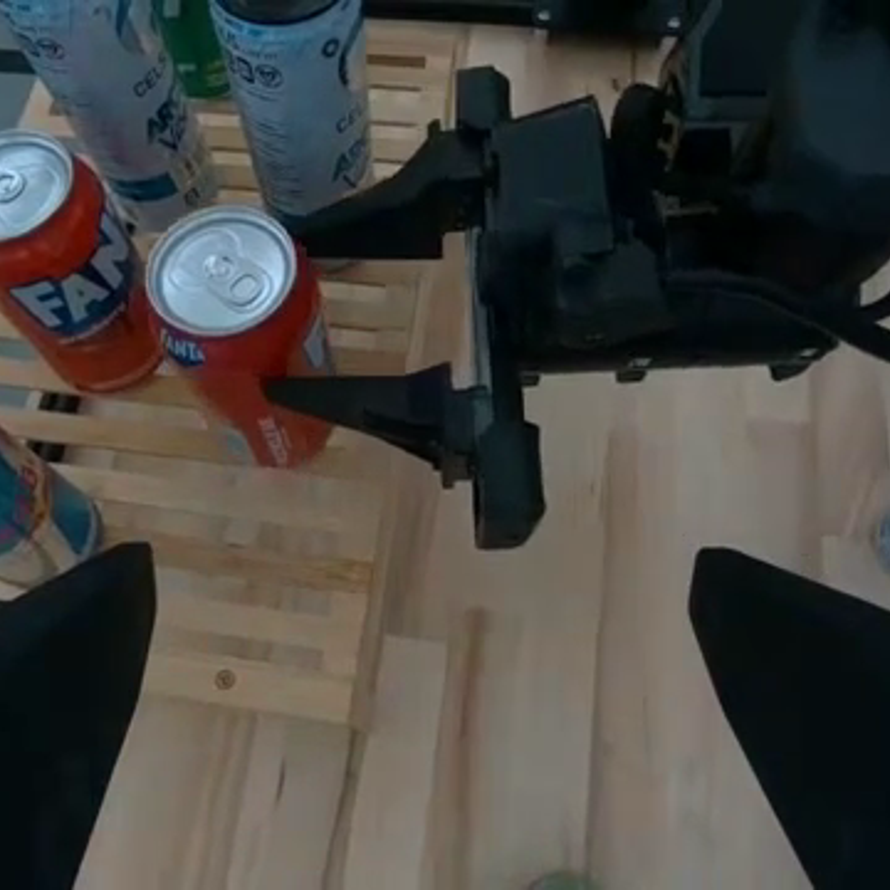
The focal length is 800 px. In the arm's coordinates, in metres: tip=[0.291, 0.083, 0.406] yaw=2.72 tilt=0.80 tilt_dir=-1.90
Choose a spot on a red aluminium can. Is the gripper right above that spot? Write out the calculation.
Red aluminium can: pixel (38, 238)
Going straight down, the gripper lands at: (459, 779)
Gap right in the picture ≈ -0.148 m
Gap up in the picture ≈ 0.173 m
Picture right, in the arm's axes = (cos(yaw), sin(yaw)) = (cos(2.72), sin(2.72)) = (-0.912, 0.409)
Picture up, in the arm's axes = (-sin(yaw), cos(yaw)) = (-0.409, -0.912)
Move = gap right × picture right + gap up × picture up = -0.148 × (-0.912, 0.409) + 0.173 × (-0.409, -0.912) = (0.064, -0.218) m
New position = tip + move = (0.291, 0.083) + (0.064, -0.218) = (0.355, -0.135) m
Length of the move = √(0.064² + (-0.218)²) = 0.227 m
Lined up (within 0.02 m)? 0.227 ≥ 0.02, so no
